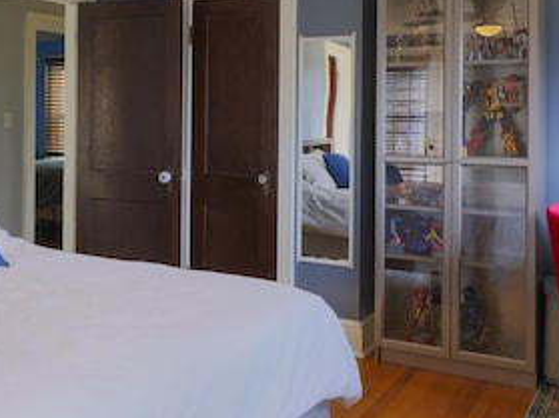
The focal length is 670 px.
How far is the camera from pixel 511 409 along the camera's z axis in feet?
10.6

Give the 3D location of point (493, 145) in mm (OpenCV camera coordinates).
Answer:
(1123, -343, 3489)

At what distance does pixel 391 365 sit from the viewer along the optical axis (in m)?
3.76

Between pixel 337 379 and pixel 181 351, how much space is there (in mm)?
820

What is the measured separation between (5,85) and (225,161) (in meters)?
2.03

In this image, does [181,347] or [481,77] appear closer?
[181,347]

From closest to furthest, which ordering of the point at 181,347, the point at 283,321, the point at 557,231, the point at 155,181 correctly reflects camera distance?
the point at 181,347 → the point at 283,321 → the point at 557,231 → the point at 155,181

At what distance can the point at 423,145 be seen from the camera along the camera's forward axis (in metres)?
3.58

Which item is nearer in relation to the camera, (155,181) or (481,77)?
(481,77)

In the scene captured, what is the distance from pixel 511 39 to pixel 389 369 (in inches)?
73.0

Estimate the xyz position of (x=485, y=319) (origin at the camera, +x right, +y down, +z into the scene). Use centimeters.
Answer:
(109, 57, 362)

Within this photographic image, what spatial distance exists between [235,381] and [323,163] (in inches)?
83.8

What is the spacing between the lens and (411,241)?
373 centimetres

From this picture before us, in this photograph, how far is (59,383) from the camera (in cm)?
156

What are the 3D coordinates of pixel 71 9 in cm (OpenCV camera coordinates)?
(-140, -135, 437)

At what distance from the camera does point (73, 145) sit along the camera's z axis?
4.48 meters

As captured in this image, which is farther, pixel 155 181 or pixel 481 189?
pixel 155 181

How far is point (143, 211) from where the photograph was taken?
427cm

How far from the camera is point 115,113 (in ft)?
14.0

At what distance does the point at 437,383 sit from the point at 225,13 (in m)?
2.42

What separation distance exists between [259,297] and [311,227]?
5.50 feet

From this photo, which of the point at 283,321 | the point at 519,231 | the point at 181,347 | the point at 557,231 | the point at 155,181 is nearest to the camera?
the point at 181,347

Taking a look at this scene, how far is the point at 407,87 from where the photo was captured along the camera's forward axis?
3.59m
